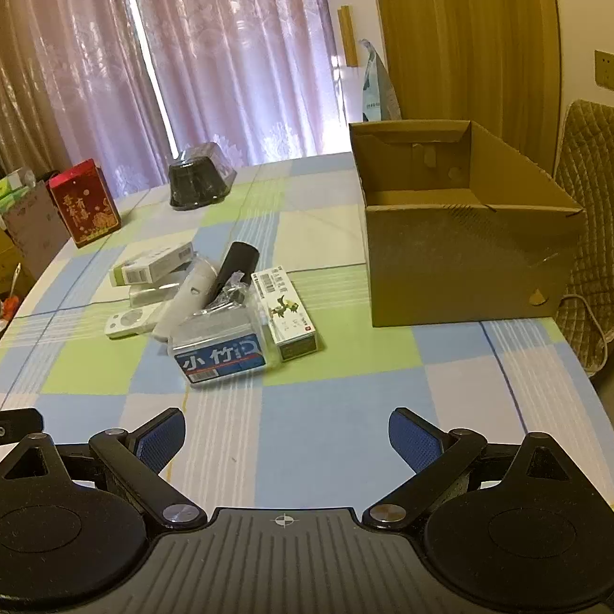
### Which way should the big cardboard box at [472, 233] slide to get farther from the centre of the photo, left or right?
Right.

### If both sat the same distance from one lamp, which of the red box at [81, 195] or the blue label at [238, 354] would cast the larger shadow?
The red box.

